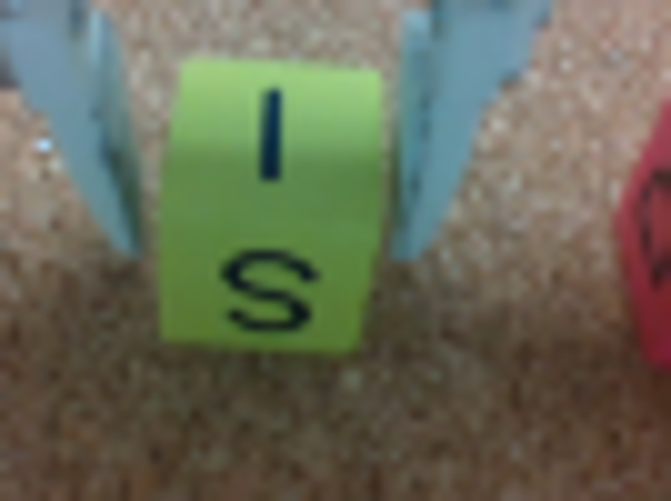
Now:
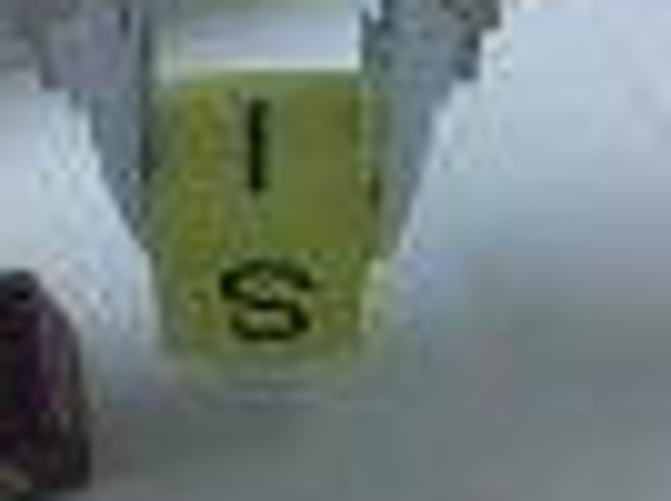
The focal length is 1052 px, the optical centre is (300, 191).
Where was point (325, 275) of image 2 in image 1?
moved
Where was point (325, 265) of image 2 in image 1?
moved
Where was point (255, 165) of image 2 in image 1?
moved
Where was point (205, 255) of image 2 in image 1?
moved
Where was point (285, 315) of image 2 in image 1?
moved
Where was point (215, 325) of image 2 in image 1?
moved
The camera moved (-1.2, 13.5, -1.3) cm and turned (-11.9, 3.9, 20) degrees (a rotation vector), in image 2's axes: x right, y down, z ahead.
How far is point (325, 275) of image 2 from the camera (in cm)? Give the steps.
In image 1: it moved, so can't triangulate
Estimated depth ~ 18.6 cm
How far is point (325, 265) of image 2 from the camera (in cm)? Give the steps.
In image 1: it moved, so can't triangulate
Estimated depth ~ 18.3 cm
